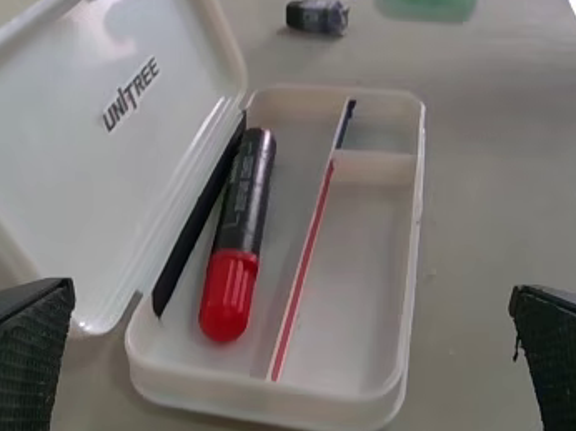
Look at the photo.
Input: Depth reading at the surface at (263, 104) in mm?
Output: Roughly 337 mm from the viewpoint.
Input: Estimate depth: the pencil case @ (100, 95). In mm, please.
Output: About 226 mm from the camera.
Input: From the camera, how far is the surface at (420, 187) in mm?
Output: Depth: 284 mm.
Input: what is distance of the surface at (328, 368) to the camera
In mm, please.
Output: The camera is 215 mm from the surface at (328, 368).
Input: What's the distance from my viewpoint to the surface at (109, 245) in mm?
Output: I'd estimate 214 mm.
Input: Which is at less depth: the surface at (377, 268) or the surface at (337, 135)?
Output: It's the surface at (377, 268).
